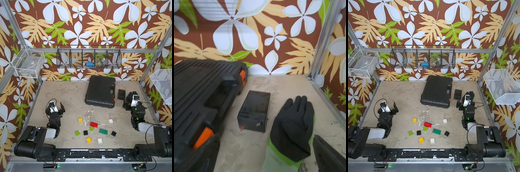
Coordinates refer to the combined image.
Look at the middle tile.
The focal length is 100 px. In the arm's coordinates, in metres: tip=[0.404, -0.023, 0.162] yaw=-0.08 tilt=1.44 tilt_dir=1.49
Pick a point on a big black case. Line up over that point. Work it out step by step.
Big black case: pixel (179, 104)
Where the gripper would land: (264, 167)
Offset right in the image ≈ -0.192 m
Offset up in the image ≈ 0.107 m
Image right, in the arm's axes = (cos(yaw), sin(yaw)) = (cos(-0.08), sin(-0.08)) = (0.997, -0.080)
Image up, in the arm's axes = (-sin(yaw), cos(yaw)) = (0.080, 0.997)
Move = offset right × image right + offset up × image up = -0.192 × (0.997, -0.080) + 0.107 × (0.080, 0.997) = (-0.183, 0.122) m
Target = tip + move = (0.404, -0.023) + (-0.183, 0.122) = (0.221, 0.099) m
Length of the move = √((-0.183)² + 0.122²) = 0.220 m
Already lined up (within 0.02 m)? 0.220 ≥ 0.02, so no
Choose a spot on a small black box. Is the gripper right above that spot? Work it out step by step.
Small black box: pixel (253, 113)
Where the gripper would land: (264, 167)
Offset right in the image ≈ -0.026 m
Offset up in the image ≈ 0.110 m
Image right, in the arm's axes = (cos(yaw), sin(yaw)) = (cos(-0.08), sin(-0.08)) = (0.997, -0.080)
Image up, in the arm's axes = (-sin(yaw), cos(yaw)) = (0.080, 0.997)
Move = offset right × image right + offset up × image up = -0.026 × (0.997, -0.080) + 0.110 × (0.080, 0.997) = (-0.017, 0.112) m
Target = tip + move = (0.404, -0.023) + (-0.017, 0.112) = (0.387, 0.089) m
Length of the move = √((-0.017)² + 0.112²) = 0.113 m
Lined up (within 0.02 m)? 0.113 ≥ 0.02, so no
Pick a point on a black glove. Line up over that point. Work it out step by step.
Black glove: pixel (293, 126)
Where the gripper would land: (264, 167)
Offset right in the image ≈ 0.073 m
Offset up in the image ≈ 0.094 m
Image right, in the arm's axes = (cos(yaw), sin(yaw)) = (cos(-0.08), sin(-0.08)) = (0.997, -0.080)
Image up, in the arm's axes = (-sin(yaw), cos(yaw)) = (0.080, 0.997)
Move = offset right × image right + offset up × image up = 0.073 × (0.997, -0.080) + 0.094 × (0.080, 0.997) = (0.080, 0.088) m
Target = tip + move = (0.404, -0.023) + (0.080, 0.088) = (0.484, 0.065) m
Length of the move = √(0.080² + 0.088²) = 0.119 m
Already lined up (within 0.02 m)? 0.119 ≥ 0.02, so no
